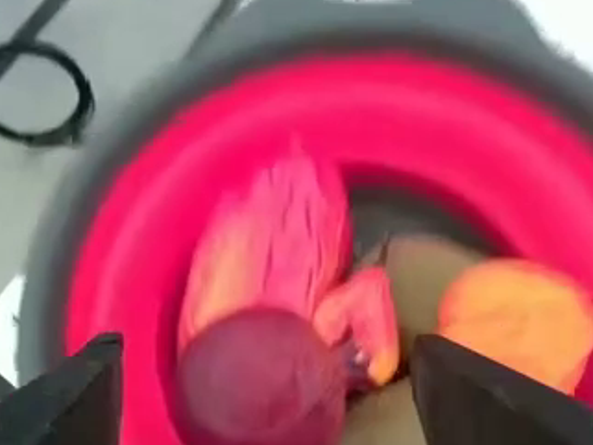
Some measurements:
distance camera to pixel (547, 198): 21.2 centimeters.
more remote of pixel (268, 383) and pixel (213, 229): Pixel (213, 229).
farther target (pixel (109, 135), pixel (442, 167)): Pixel (442, 167).
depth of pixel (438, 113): 22.3 centimeters.
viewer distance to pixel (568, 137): 20.1 centimeters.
